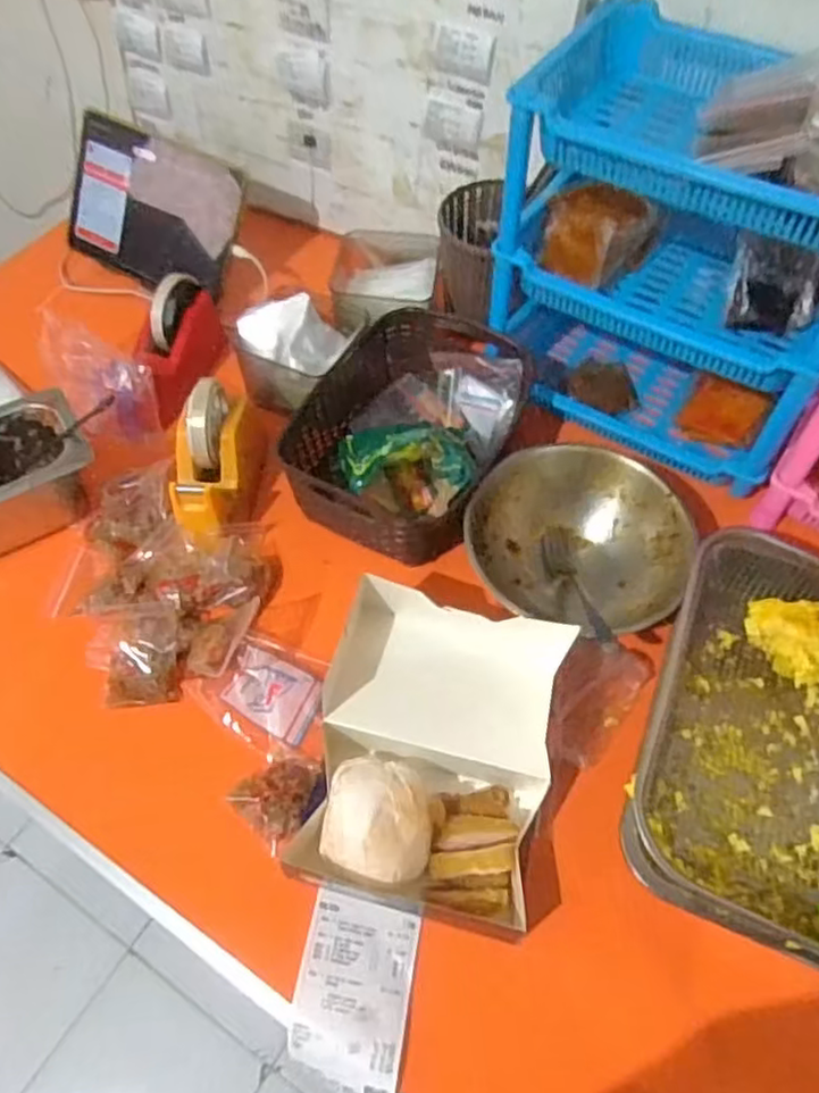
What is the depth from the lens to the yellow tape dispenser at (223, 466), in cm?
73.2
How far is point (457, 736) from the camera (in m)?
0.559
